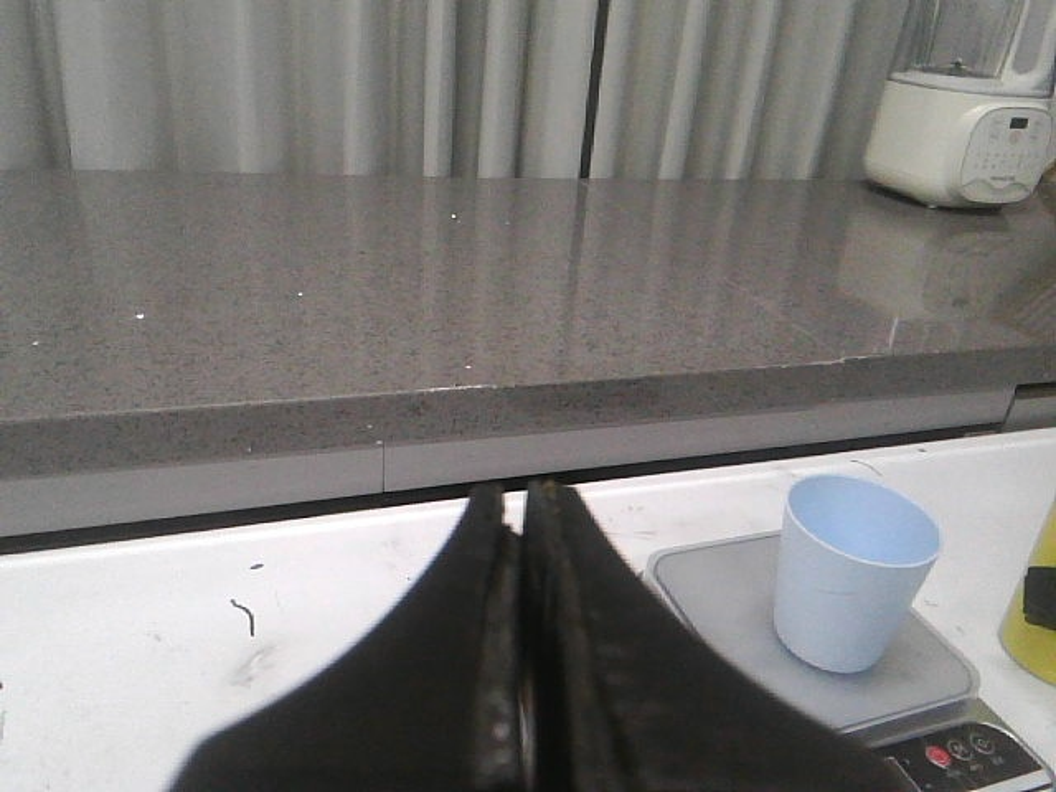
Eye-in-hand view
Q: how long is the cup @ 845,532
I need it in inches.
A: 4.0 inches
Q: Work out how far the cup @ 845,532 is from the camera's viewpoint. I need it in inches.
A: 17.5 inches
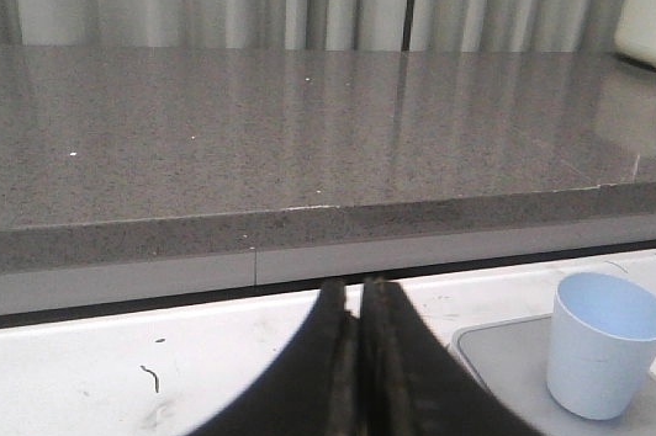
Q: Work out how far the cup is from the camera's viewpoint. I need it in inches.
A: 15.6 inches
